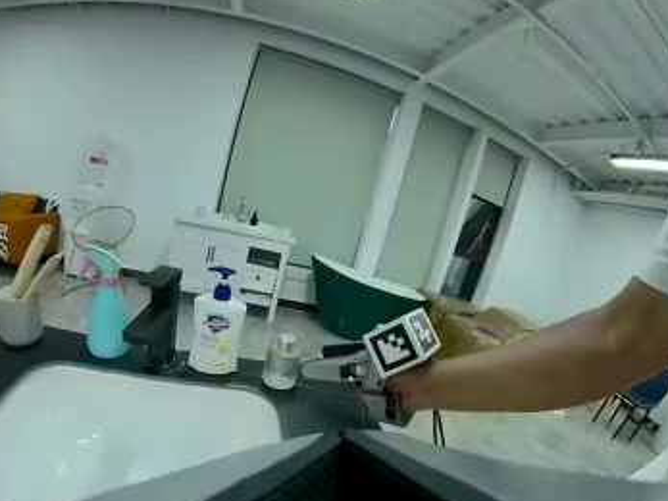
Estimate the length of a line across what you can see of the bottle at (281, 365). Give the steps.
Real size: about 10.7 cm
Edges: (279, 389), (284, 334)
Apparent size = sqrt((284 - 279)^2 + (389 - 334)^2) = 55 px
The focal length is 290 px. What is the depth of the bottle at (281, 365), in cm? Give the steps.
Distance = focal length * real size / apparent size = 290 * 10.7 / 55 = 56.4 cm
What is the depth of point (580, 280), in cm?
361.3
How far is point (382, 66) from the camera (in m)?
2.604
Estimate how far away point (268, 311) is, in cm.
263.5
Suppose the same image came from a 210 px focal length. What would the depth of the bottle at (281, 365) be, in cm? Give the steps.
Distance = focal length * real size / apparent size = 210 * 10.7 / 55 = 40.9 cm
